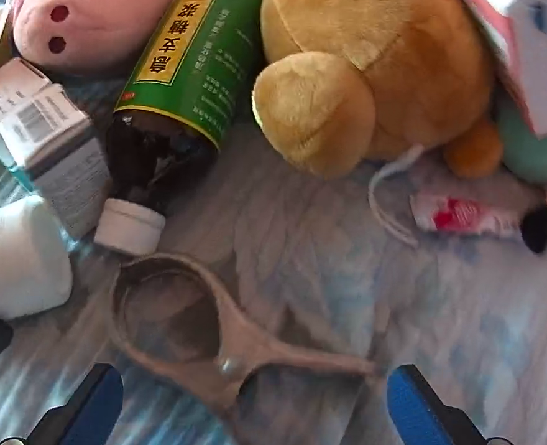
In the real scene, the spot at pixel x=424, y=106 and the spot at pixel x=191, y=46 are separated by 9 cm, point to point.
The estimated depth of the spot at pixel x=191, y=46 from the camera is 13 cm.
The range from the camera to the spot at pixel x=424, y=106 is 12 cm.
Along the camera's viewing axis, the spot at pixel x=536, y=185 is 19 cm out.
